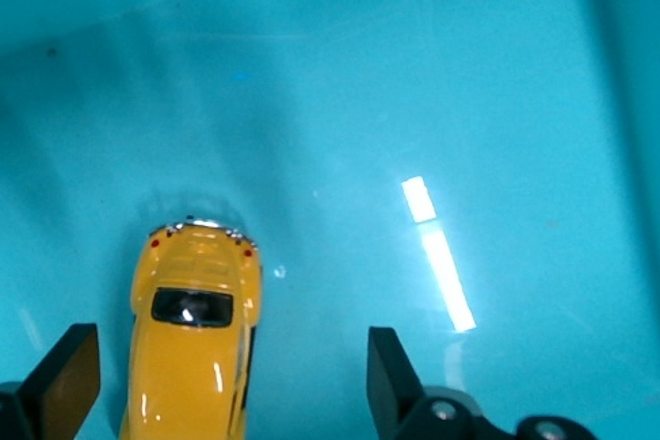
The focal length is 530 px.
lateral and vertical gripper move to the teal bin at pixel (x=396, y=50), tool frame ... Right: 56 mm / up: 94 mm
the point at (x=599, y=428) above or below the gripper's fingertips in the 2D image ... Below
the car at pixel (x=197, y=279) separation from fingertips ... 25 mm
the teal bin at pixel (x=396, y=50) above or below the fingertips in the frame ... Above
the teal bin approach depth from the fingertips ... 37 mm
